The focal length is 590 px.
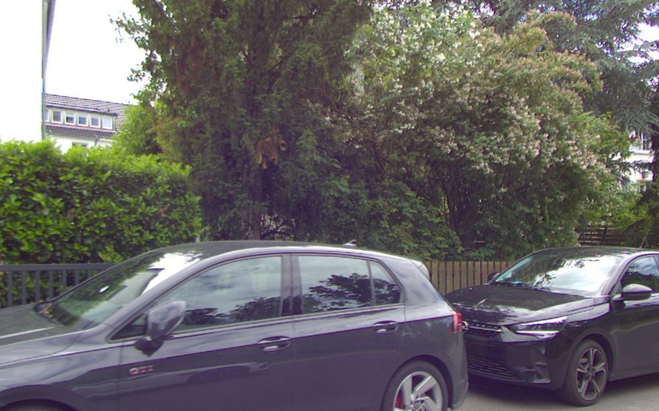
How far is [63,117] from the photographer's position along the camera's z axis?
4294 centimetres

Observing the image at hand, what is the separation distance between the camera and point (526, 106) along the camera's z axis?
10.1 meters

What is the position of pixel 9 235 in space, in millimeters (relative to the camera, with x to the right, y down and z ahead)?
(-3406, 302, 5969)

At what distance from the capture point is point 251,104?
821 centimetres

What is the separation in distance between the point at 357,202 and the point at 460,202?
321 cm

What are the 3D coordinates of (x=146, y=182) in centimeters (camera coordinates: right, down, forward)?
(-214, -26, 670)

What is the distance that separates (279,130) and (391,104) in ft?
6.46

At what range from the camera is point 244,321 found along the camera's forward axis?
11.5 ft

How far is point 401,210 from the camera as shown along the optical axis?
932 centimetres

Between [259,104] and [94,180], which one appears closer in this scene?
[94,180]

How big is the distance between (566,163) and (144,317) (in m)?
9.50

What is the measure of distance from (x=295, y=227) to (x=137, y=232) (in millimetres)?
2429

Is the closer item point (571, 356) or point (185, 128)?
point (571, 356)

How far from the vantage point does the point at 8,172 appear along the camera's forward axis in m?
6.25

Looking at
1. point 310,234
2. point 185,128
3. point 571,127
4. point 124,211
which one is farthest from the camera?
point 571,127

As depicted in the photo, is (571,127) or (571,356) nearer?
(571,356)

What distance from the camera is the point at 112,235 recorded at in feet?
22.1

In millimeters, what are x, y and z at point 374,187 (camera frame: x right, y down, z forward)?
(685, -257, 9211)

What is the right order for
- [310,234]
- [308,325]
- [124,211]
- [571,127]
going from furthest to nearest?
[571,127] > [310,234] > [124,211] > [308,325]

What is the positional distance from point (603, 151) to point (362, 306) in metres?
9.19

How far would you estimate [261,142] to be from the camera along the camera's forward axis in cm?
701

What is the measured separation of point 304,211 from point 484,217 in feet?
10.2

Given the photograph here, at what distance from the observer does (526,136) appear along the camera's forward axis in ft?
31.5
